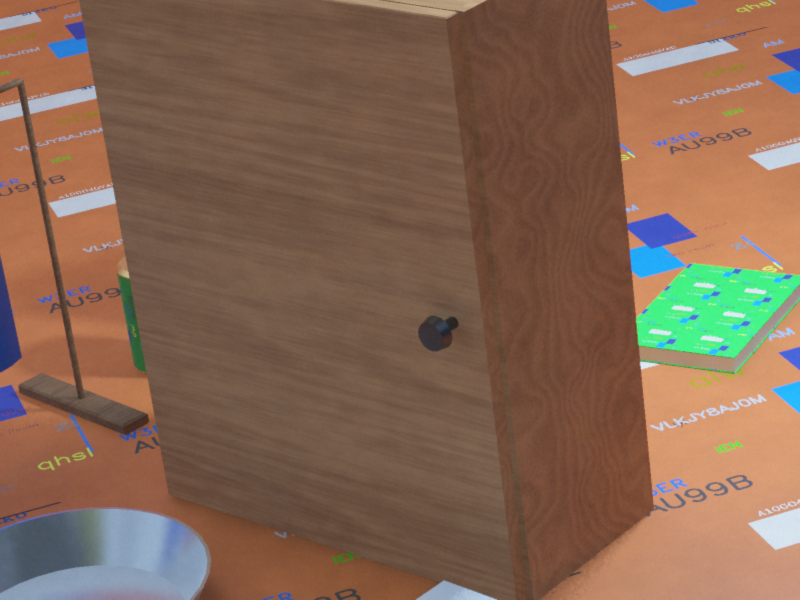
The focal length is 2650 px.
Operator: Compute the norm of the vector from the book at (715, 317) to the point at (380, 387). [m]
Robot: roughly 0.51 m
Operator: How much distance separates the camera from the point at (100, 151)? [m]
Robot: roughly 3.13 m
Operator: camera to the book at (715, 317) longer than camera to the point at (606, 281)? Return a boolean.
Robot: true
